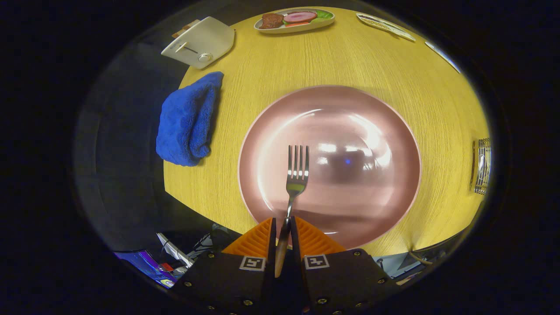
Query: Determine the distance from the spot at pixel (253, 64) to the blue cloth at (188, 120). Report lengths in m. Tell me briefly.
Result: ~0.166 metres
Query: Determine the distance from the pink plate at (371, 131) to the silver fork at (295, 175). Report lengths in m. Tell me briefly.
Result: ~0.102 metres
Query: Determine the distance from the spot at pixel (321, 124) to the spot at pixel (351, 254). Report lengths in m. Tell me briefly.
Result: ~0.143 metres
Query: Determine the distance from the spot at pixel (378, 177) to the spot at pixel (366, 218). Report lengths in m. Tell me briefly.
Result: ~0.054 metres
